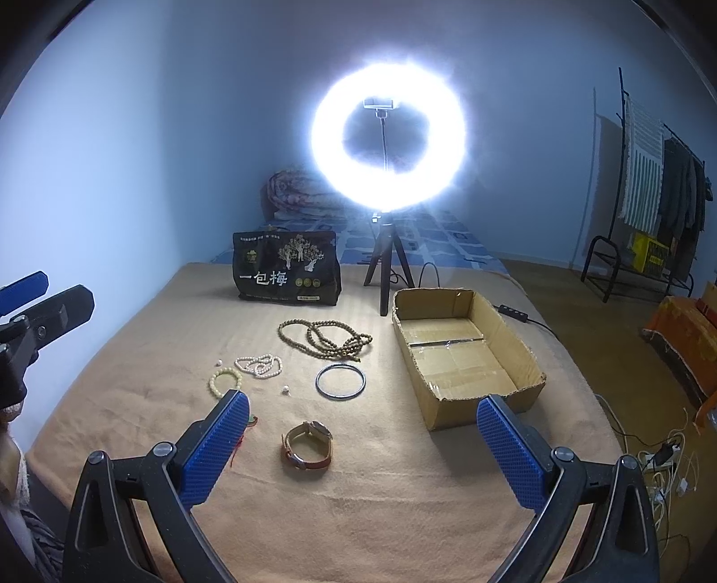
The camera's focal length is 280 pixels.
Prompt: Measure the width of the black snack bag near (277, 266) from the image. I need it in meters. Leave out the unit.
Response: 0.151

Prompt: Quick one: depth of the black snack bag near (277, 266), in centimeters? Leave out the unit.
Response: 56.3

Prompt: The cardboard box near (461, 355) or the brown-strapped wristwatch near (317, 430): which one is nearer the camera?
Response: brown-strapped wristwatch

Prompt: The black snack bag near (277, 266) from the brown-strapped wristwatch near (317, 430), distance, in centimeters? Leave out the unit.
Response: 37.5

